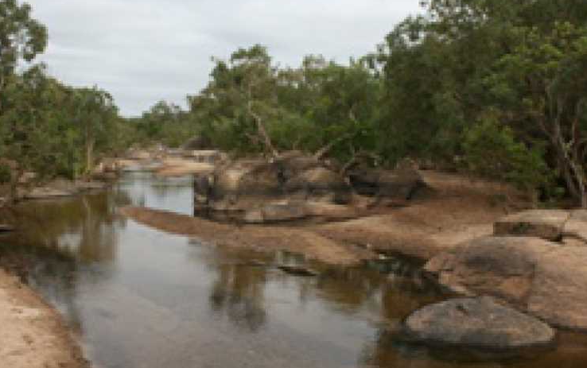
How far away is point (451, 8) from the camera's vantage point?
37.8 m

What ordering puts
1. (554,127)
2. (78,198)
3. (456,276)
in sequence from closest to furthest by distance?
(456,276)
(554,127)
(78,198)

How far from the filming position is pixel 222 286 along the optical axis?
26.2 m

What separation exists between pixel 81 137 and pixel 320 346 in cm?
6748

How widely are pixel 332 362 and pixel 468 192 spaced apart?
33.0 meters

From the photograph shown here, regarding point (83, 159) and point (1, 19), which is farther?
point (83, 159)

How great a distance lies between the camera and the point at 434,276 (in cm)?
2759

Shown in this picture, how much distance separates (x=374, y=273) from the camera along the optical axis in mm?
28857

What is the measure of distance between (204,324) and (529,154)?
20.7m

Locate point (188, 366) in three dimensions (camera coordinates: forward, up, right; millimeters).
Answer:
(16556, -5231, -2991)

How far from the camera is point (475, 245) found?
84.3ft

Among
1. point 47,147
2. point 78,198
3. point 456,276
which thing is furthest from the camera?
point 78,198

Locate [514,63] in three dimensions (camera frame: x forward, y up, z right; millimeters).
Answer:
(28548, 5920, 10878)

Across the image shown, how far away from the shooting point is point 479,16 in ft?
119

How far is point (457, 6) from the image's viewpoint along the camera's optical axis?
124 ft

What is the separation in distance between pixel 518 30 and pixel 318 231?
18.5 metres

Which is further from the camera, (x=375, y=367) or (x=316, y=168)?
(x=316, y=168)

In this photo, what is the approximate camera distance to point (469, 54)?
36.5 m

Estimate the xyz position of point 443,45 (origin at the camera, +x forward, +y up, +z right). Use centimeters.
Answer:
(3882, 928, 1006)

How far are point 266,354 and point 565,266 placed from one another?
11.7 meters

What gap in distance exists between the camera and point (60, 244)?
36345 millimetres

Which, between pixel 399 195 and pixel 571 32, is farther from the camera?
pixel 399 195

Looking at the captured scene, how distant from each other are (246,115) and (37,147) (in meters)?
22.1
